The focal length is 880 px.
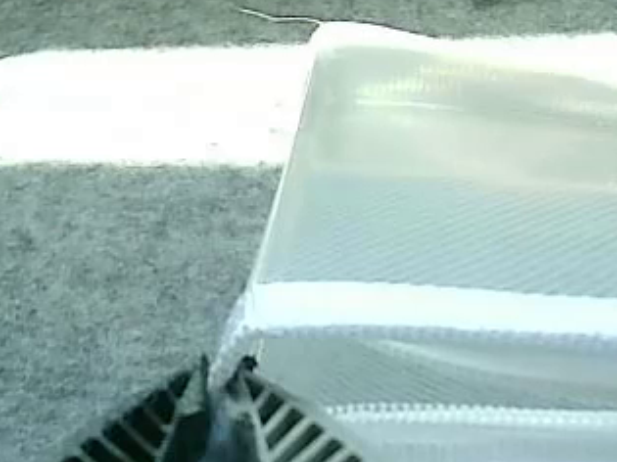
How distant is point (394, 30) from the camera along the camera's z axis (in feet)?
1.077

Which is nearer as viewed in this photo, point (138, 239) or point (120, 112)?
point (138, 239)

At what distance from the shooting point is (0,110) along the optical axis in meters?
0.299

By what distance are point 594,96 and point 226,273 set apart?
13.3 centimetres

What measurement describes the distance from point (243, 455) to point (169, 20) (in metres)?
0.243

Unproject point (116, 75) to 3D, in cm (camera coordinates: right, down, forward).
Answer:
(-6.8, -5.6, 31.2)

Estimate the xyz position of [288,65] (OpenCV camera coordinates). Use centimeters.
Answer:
(-0.7, -5.9, 31.6)

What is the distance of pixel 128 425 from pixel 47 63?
22.9 cm

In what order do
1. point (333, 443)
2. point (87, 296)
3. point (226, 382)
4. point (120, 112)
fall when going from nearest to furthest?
point (333, 443), point (226, 382), point (87, 296), point (120, 112)

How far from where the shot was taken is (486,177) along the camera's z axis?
0.273m

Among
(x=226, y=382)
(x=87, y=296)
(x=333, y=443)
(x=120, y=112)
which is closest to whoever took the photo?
(x=333, y=443)

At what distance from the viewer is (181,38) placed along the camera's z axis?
326 mm

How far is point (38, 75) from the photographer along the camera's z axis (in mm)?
311

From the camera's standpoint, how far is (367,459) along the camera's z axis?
0.353 feet

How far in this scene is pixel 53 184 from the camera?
0.277 m

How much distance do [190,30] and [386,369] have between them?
7.67 inches

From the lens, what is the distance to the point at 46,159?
285mm

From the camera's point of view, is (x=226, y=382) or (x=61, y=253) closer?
(x=226, y=382)

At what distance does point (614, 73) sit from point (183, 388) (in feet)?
0.767

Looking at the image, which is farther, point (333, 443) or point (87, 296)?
point (87, 296)

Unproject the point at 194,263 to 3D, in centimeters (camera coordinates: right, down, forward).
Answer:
(-3.3, 1.0, 25.8)

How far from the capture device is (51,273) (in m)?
0.254

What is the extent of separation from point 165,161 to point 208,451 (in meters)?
0.166
